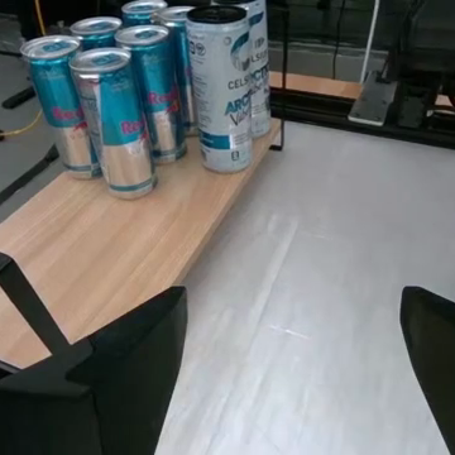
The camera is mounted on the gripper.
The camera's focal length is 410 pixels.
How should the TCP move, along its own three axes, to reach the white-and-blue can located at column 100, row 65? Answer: Left 5.4 in, up 2.7 in, forward 10.5 in
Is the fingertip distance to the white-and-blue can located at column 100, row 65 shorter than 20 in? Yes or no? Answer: Yes
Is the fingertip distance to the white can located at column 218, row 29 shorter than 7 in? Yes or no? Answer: No
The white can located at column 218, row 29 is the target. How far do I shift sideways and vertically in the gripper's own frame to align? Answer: Left 1.6 in, up 3.9 in
